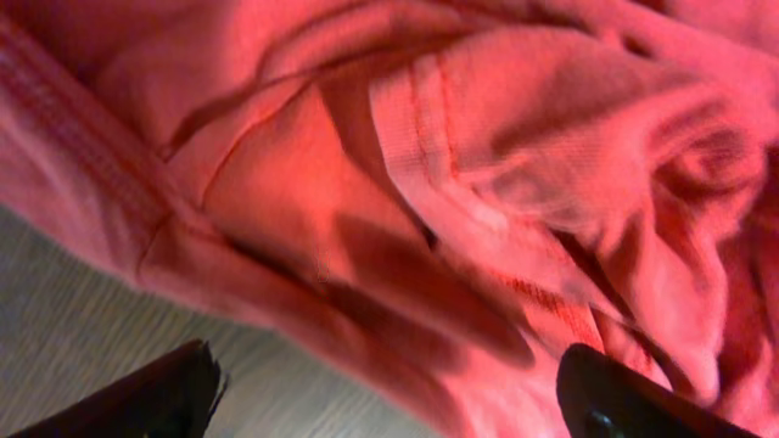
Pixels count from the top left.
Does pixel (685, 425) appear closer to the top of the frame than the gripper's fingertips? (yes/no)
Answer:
no
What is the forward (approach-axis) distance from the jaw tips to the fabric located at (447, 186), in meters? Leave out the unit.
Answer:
0.026
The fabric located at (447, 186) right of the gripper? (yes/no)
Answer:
yes
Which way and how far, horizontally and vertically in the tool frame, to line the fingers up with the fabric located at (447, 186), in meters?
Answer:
right by 0.016 and up by 0.035
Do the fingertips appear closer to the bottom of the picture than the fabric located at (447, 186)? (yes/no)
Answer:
yes
